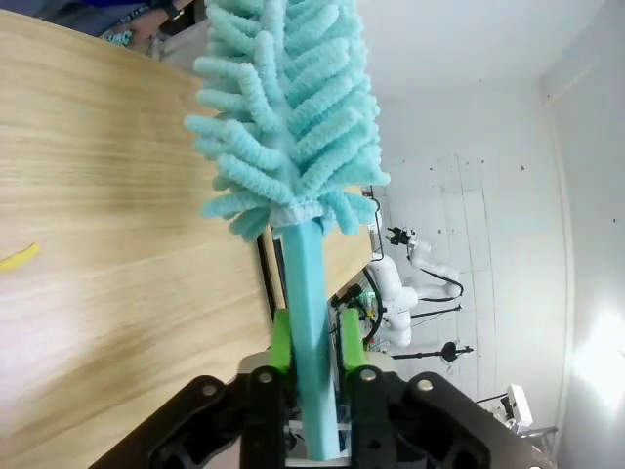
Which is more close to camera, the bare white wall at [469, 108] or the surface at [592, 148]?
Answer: The surface at [592, 148].
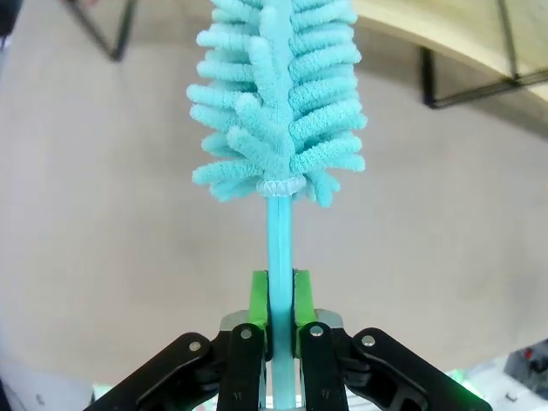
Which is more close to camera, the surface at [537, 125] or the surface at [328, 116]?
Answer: The surface at [328, 116].
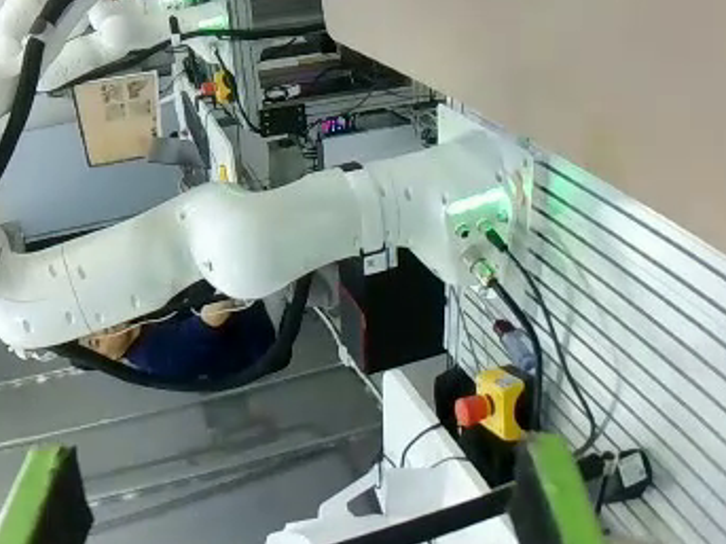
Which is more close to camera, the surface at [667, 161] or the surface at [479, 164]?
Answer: The surface at [667, 161].
